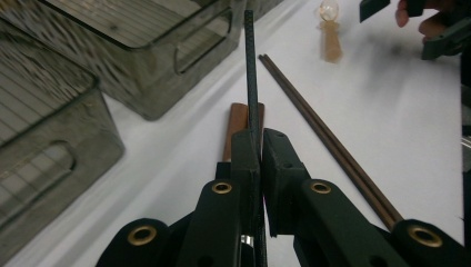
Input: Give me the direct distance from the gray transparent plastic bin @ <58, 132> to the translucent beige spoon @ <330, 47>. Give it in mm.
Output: 289 millimeters
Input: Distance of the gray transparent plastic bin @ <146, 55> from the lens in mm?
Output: 158 millimeters
